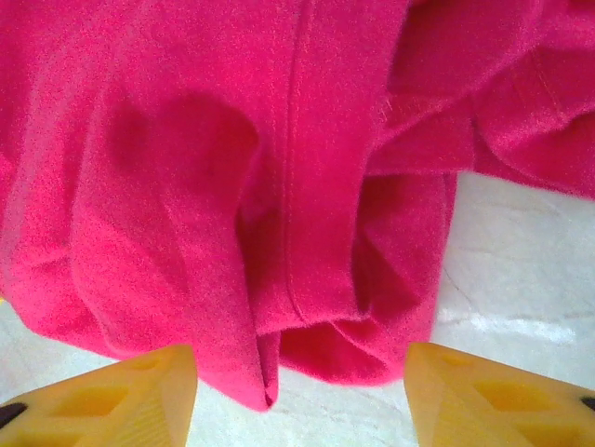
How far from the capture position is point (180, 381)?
84mm

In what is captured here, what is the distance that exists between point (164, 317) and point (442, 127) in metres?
0.116

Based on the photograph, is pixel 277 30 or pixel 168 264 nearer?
pixel 277 30

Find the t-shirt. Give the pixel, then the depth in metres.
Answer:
(279, 185), 0.117 metres

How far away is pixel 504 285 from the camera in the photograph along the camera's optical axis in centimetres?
13.2

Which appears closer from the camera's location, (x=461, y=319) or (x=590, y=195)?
(x=590, y=195)

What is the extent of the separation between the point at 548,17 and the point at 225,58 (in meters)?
0.090

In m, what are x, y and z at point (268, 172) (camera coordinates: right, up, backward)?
(-0.008, 0.017, -0.117)

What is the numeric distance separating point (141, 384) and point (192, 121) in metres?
0.081

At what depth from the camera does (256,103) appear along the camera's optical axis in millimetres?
112

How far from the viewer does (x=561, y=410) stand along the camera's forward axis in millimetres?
59

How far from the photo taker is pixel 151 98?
120 mm

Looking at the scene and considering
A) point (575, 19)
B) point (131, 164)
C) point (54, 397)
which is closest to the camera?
point (54, 397)

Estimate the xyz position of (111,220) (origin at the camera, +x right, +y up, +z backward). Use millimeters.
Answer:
(-62, 2, -125)

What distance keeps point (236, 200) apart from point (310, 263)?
3.2cm

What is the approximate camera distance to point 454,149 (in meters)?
0.112

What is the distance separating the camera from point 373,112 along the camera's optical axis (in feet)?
0.341

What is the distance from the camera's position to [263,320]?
0.424ft
